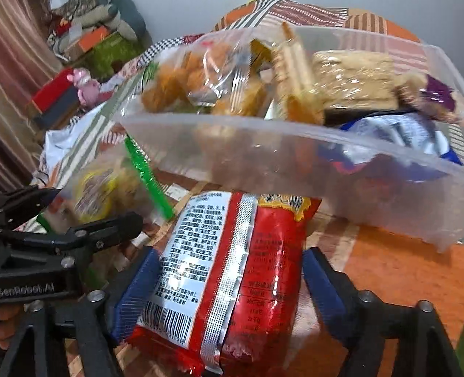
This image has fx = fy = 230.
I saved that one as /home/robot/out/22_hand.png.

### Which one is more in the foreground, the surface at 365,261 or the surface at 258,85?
the surface at 365,261

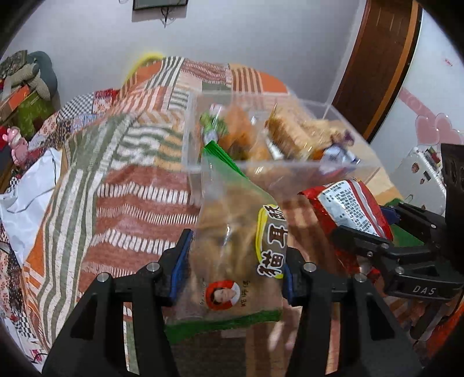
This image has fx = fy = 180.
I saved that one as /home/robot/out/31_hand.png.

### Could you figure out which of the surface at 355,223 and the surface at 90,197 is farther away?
the surface at 90,197

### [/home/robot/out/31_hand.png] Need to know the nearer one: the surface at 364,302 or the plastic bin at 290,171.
the surface at 364,302

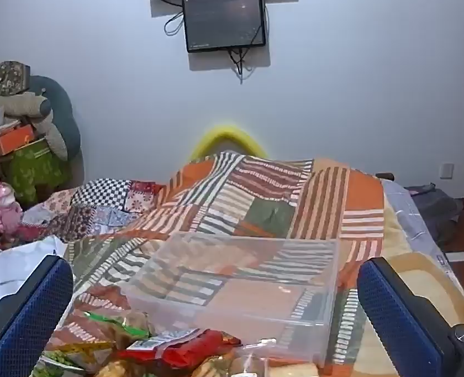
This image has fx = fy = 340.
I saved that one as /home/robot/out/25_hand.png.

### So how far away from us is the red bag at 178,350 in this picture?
295 mm

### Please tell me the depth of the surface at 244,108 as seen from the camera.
1722 mm

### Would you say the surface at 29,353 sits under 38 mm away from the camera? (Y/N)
N

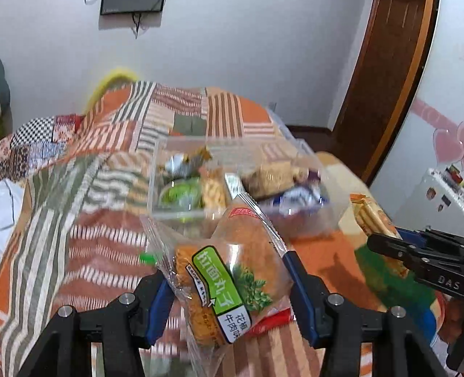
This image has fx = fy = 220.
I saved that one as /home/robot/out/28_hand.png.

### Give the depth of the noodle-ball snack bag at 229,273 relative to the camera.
90 mm

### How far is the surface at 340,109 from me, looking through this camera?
2130 mm

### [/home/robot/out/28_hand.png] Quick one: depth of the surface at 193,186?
298 mm

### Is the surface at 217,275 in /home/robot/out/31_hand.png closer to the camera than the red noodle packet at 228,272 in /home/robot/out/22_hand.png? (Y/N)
Y

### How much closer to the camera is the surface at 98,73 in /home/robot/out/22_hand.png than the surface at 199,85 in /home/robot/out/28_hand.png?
345 mm

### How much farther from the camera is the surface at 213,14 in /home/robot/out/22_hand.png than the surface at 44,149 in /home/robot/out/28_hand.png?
506 mm

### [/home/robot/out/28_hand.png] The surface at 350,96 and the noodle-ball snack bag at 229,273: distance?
2462 mm

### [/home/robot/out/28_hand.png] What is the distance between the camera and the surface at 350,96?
1960 mm

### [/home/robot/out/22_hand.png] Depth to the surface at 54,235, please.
93 mm

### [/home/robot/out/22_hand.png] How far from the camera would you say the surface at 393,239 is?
112 mm

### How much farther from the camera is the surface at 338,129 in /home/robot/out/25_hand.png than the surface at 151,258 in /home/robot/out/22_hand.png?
1600 mm

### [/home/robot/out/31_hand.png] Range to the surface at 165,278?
69 mm

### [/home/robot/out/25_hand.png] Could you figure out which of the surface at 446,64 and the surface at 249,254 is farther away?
the surface at 446,64

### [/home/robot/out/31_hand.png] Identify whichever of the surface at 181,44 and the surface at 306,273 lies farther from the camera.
the surface at 181,44

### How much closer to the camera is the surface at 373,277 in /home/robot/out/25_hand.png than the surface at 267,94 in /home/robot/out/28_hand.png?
1698 mm

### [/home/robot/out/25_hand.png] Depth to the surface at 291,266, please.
490 mm

